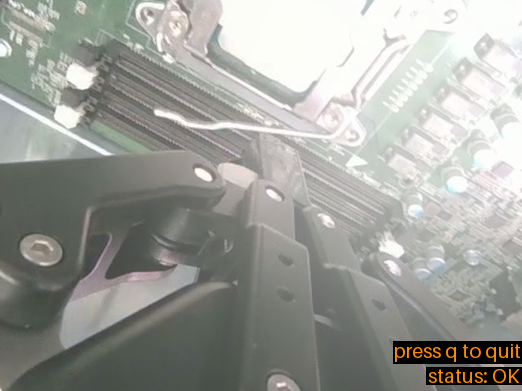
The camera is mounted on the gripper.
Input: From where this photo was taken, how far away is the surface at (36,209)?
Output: 7.6cm
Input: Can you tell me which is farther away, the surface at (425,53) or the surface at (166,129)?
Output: The surface at (166,129)
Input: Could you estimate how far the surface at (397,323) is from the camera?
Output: 9.1cm
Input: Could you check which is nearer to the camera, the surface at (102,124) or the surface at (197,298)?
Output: The surface at (197,298)
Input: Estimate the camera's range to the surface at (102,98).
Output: 19.7cm
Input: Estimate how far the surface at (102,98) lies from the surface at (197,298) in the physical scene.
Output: 14.1cm
